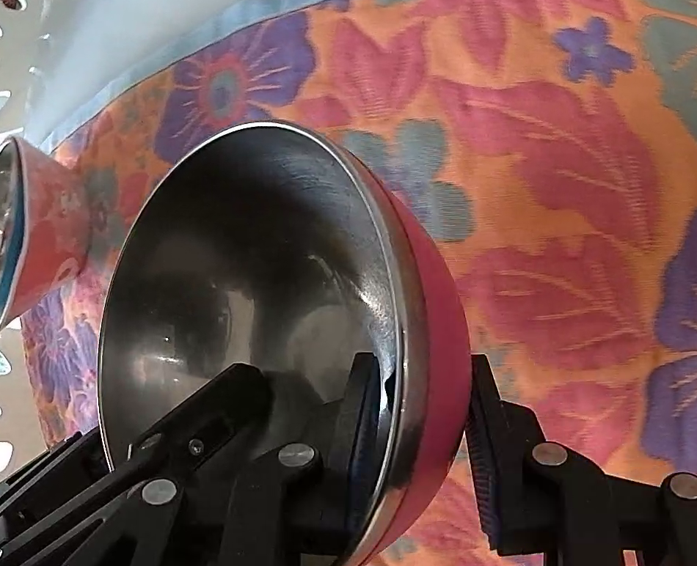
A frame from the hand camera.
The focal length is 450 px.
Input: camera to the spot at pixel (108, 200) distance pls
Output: 27 centimeters
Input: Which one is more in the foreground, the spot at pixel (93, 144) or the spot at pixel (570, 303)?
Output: the spot at pixel (570, 303)
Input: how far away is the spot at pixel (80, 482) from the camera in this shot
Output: 14 centimeters
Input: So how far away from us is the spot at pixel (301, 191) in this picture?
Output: 13 centimeters
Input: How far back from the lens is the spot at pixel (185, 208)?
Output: 14 centimeters
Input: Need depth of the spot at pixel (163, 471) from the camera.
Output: 11 centimeters
